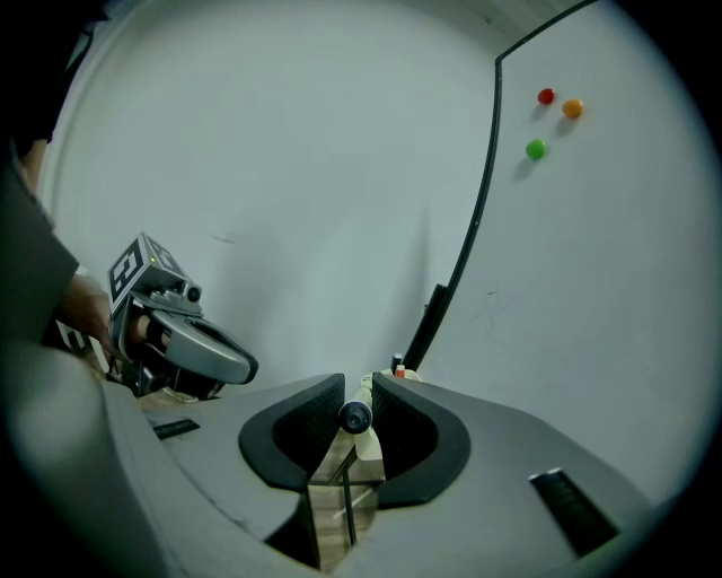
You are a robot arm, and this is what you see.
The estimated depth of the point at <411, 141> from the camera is 55.6 centimeters.
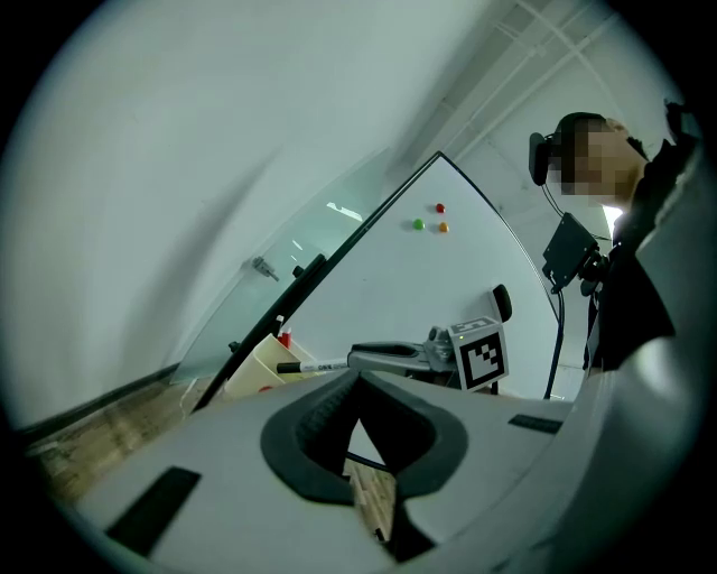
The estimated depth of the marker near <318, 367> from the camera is 22.1 centimeters.
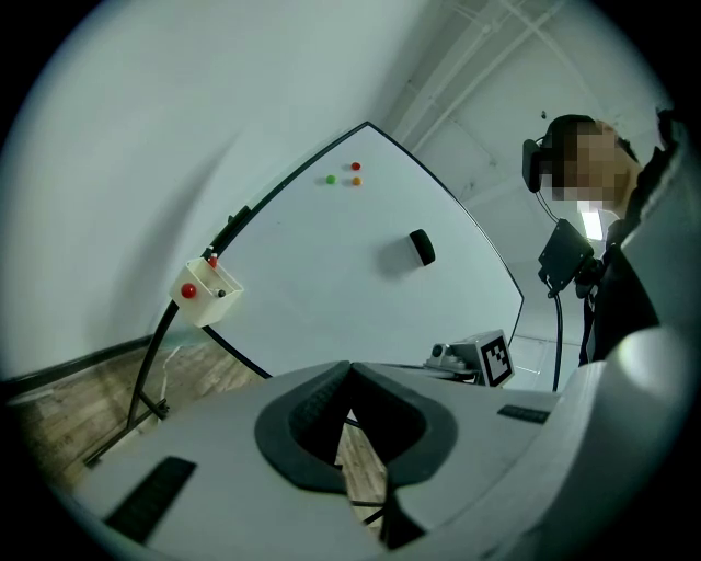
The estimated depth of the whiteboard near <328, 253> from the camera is 43.4 centimeters.
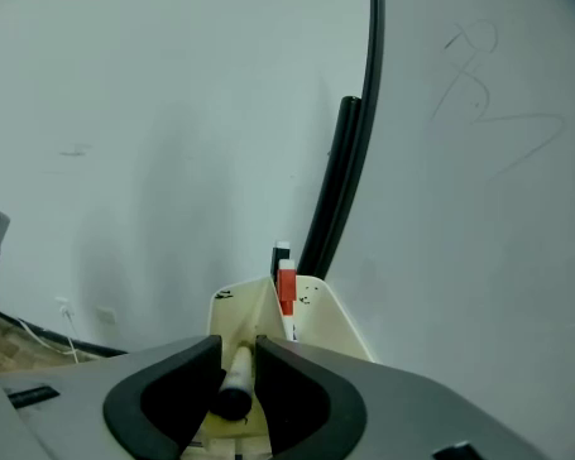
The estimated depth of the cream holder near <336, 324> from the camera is 14.1 centimeters.
